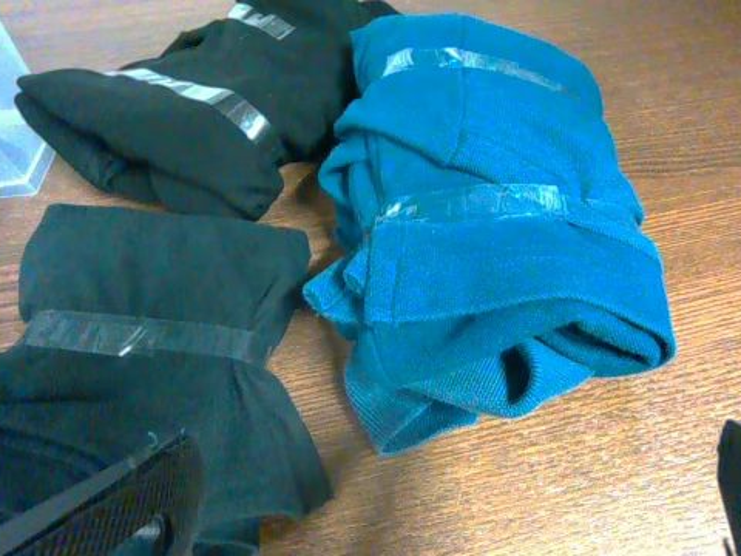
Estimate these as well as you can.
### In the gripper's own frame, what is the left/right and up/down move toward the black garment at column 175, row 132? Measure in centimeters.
It's 12.3 centimeters to the left and 3.6 centimeters up.

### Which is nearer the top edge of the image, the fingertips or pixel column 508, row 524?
The fingertips are closer to the top edge than pixel column 508, row 524.

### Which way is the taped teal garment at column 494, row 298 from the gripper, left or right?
My answer: right.

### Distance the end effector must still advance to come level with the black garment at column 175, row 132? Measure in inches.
I'd say 6.4 inches.

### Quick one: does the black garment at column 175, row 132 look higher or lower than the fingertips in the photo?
In the photo, the black garment at column 175, row 132 appears higher than the fingertips.

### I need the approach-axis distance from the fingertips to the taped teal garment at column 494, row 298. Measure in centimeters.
7.4 centimeters from the fingertips.

